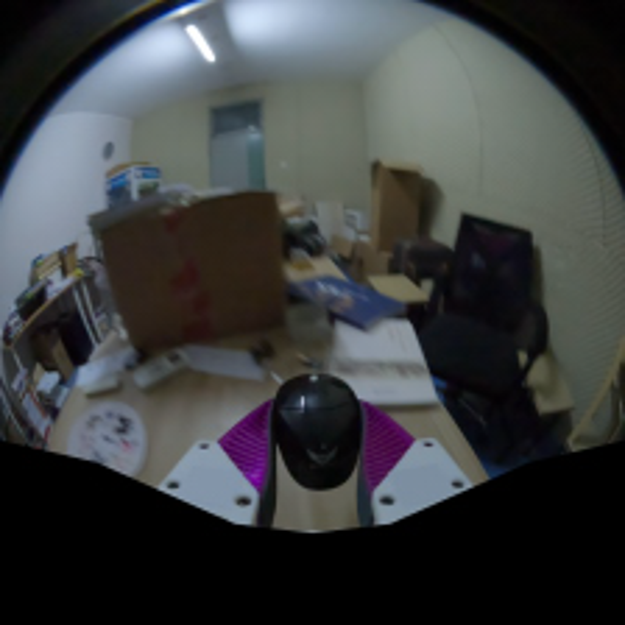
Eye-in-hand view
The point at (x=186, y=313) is 7.9 cm above the table.
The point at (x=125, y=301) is 13.9 cm above the table.
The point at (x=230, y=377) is 0.0 cm above the table.
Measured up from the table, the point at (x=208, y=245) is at 22.0 cm.
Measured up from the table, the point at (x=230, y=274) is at 15.0 cm.
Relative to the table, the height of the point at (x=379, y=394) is 1.6 cm.
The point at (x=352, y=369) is 1.8 cm above the table.
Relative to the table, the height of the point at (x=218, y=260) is 18.6 cm.
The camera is 30.8 cm above the table.
